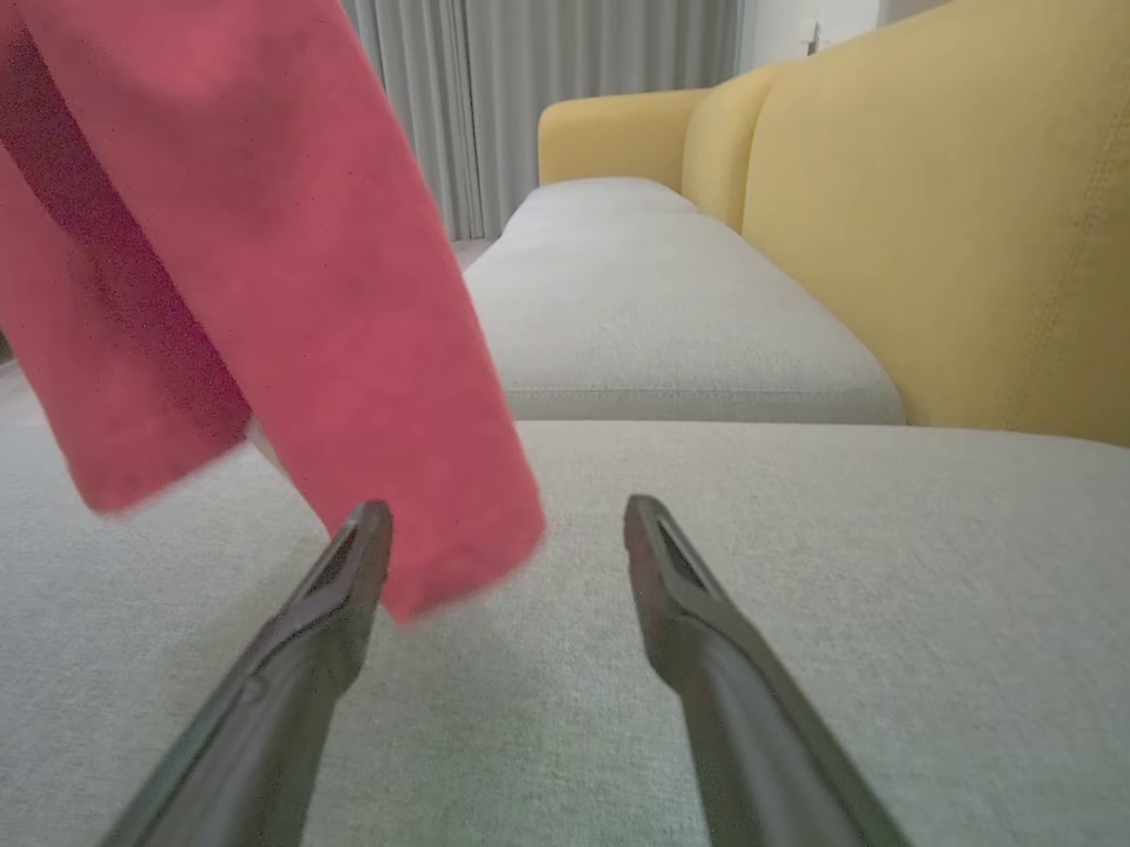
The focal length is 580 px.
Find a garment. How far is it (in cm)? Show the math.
Position in the image: (155, 148)
Endpoints: (24, 365), (419, 174)
Size in pixels = √((419 − 24)² + (365 − 174)²) = 439 px
Real size ≈ 10.7 cm
Depth = focal length × real size / size in pixels = 580 × 10.7 / 439 = 14.1 cm
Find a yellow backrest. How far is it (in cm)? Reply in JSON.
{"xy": [998, 180], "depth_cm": 46.2}
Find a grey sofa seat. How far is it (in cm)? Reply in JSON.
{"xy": [988, 580], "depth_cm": 23.4}
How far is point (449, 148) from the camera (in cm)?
331.6
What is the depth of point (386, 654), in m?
0.21
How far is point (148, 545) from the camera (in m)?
0.29
